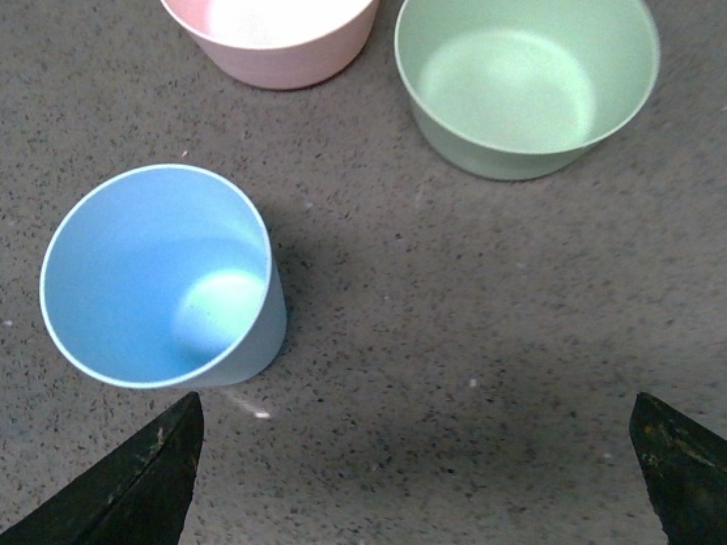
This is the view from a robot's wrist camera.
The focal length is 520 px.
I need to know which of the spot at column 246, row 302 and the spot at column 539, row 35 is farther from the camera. That would be the spot at column 539, row 35.
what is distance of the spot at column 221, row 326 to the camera Roughly 24.1cm from the viewpoint.
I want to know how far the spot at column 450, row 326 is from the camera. Looks like 23.9cm.
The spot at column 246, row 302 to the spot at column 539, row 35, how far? My estimate is 20.9cm.
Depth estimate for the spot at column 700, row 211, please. About 25.4cm from the camera.
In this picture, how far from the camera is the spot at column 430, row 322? Approximately 24.0cm.
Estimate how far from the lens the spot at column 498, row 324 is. I'd say 23.8cm.
